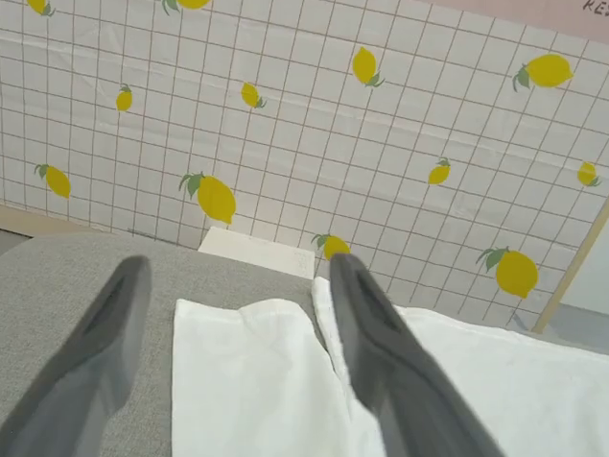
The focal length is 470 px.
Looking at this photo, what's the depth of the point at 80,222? Estimated at 38.1 in.
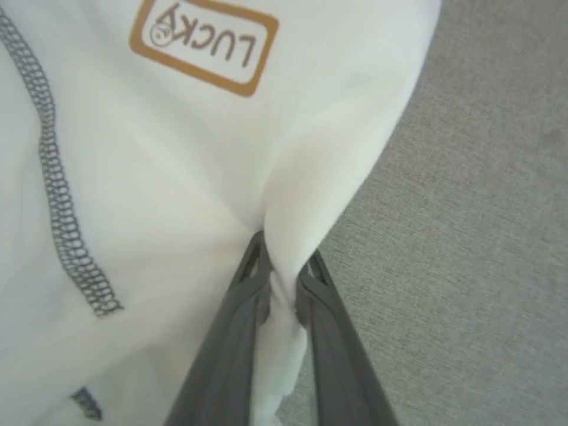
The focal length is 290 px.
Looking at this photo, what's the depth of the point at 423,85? Estimated at 5.2 in.
